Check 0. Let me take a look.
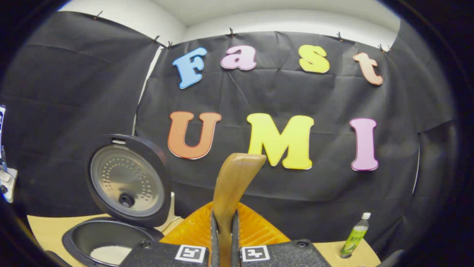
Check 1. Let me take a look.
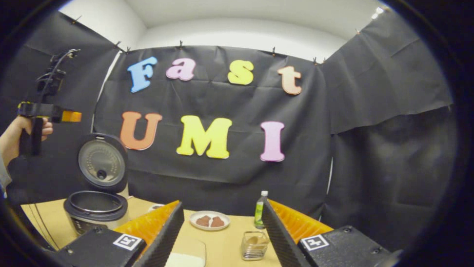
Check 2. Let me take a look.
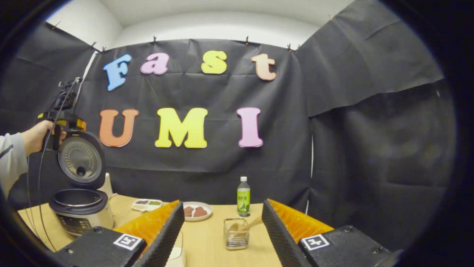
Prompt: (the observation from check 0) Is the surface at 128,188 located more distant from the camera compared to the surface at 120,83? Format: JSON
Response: {"estimate": false}

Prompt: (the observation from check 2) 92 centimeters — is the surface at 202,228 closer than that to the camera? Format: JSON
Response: {"estimate": true}

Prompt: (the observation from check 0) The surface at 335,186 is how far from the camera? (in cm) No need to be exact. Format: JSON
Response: {"estimate_cm": 62}

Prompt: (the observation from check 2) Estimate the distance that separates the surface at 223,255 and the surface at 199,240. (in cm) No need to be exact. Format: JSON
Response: {"estimate_cm": 13}

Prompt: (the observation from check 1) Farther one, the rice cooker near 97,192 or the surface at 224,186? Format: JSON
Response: {"estimate": "surface at 224,186"}

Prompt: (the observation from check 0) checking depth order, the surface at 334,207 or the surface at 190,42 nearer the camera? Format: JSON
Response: {"estimate": "surface at 334,207"}

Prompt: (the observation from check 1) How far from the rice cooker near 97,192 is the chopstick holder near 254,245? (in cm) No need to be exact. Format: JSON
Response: {"estimate_cm": 59}

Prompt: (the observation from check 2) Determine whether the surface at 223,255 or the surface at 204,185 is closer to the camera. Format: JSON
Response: {"estimate": "surface at 223,255"}

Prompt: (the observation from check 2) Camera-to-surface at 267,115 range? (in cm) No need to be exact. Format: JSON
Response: {"estimate_cm": 109}

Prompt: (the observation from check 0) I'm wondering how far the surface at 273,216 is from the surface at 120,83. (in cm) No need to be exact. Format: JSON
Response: {"estimate_cm": 128}

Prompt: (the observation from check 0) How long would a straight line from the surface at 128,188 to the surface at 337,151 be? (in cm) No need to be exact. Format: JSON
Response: {"estimate_cm": 86}

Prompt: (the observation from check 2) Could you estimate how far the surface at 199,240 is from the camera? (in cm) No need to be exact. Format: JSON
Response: {"estimate_cm": 41}

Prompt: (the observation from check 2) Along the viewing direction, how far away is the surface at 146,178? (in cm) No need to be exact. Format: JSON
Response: {"estimate_cm": 87}

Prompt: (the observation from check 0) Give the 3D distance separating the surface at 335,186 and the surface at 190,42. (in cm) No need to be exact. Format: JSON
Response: {"estimate_cm": 146}

